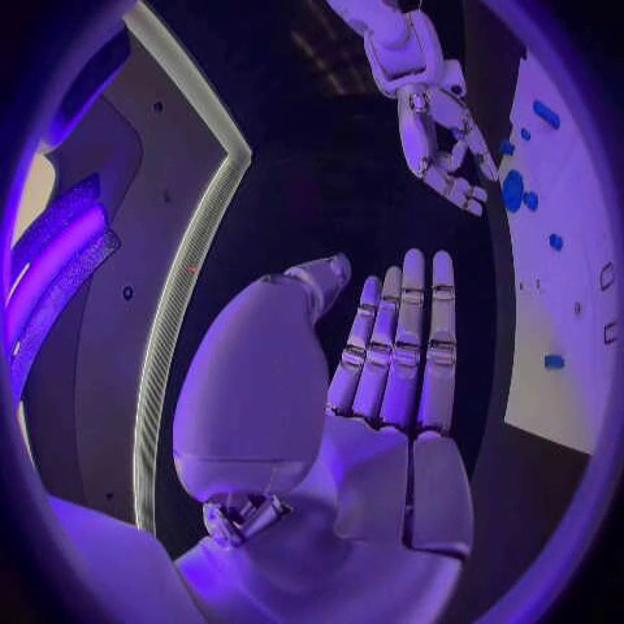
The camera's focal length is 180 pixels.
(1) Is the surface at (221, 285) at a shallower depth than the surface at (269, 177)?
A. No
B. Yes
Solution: B.
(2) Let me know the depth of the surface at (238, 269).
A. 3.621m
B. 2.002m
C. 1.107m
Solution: C.
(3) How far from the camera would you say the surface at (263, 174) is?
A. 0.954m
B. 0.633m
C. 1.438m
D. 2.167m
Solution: C.
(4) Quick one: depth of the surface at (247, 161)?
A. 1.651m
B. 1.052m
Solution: A.
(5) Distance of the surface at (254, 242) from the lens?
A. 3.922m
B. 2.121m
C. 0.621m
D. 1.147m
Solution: D.
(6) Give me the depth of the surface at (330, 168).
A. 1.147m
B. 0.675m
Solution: A.
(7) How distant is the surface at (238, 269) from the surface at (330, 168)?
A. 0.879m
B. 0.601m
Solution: A.
